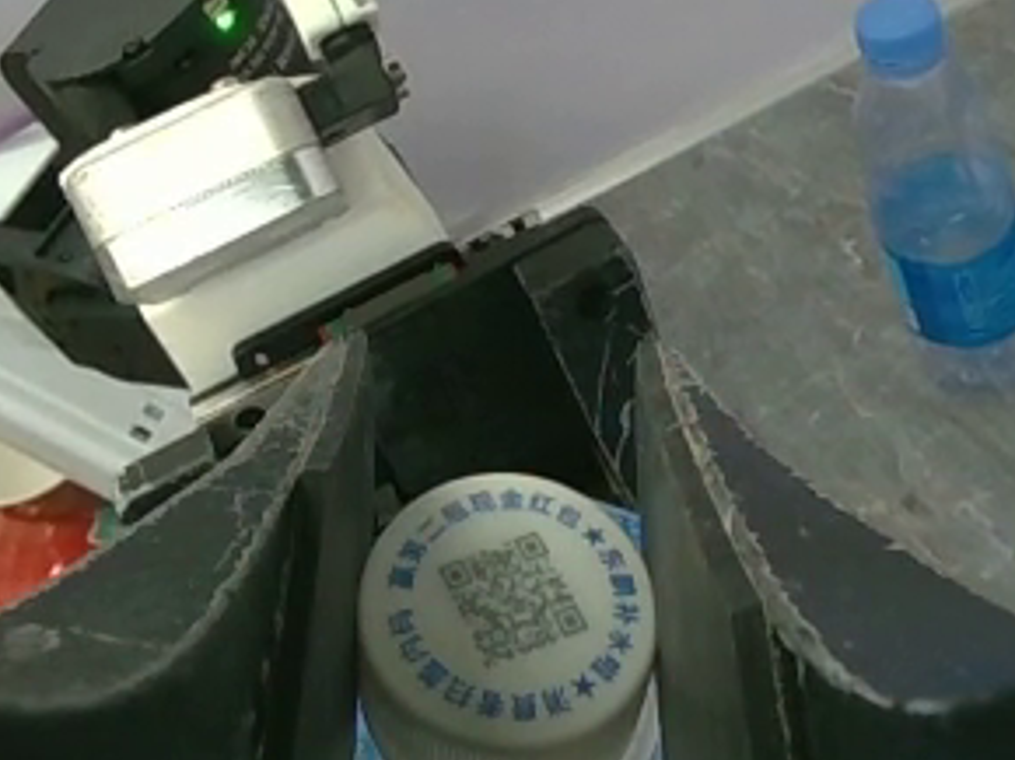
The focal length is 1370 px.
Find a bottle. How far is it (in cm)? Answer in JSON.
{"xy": [936, 169], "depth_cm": 55.6}
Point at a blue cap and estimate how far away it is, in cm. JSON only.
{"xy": [897, 26], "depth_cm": 51.7}
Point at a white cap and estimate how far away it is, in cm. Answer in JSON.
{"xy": [509, 590], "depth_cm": 11.6}
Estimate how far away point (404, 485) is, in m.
0.283
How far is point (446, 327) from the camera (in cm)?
27.0
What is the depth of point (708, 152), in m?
0.830
